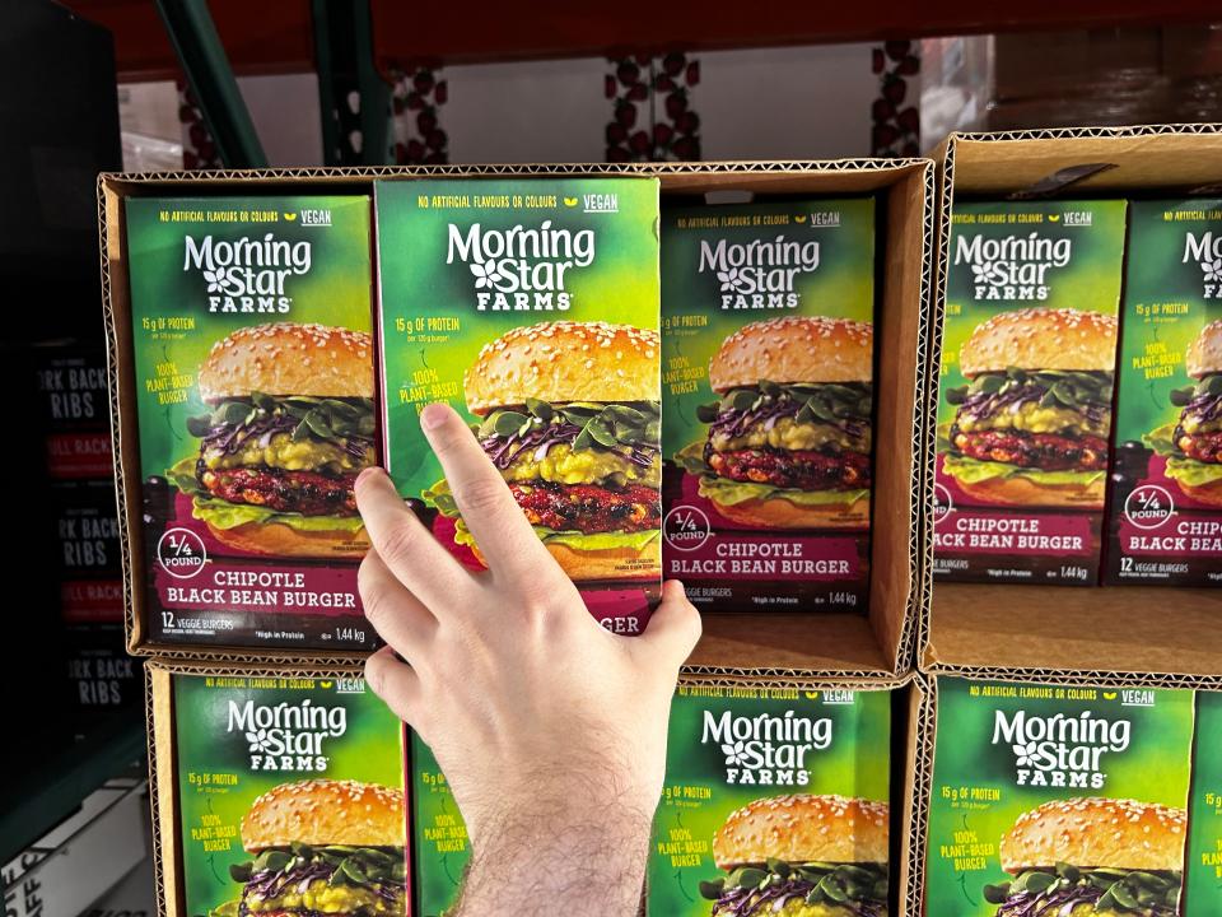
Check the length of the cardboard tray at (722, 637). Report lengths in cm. 42.0 centimetres
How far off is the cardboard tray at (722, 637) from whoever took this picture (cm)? 62.8 centimetres
